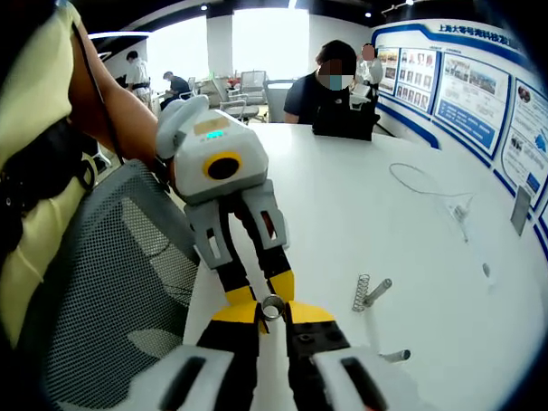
the depth at the person at 334,90 in metres? -> 0.809 metres.
Between the point at 395,78 and the spring at 270,306, which is nearer the lens? -> The spring at 270,306.
What depth would a depth sensor at the camera report for the point at 324,150 in metres? -> 0.532 metres.
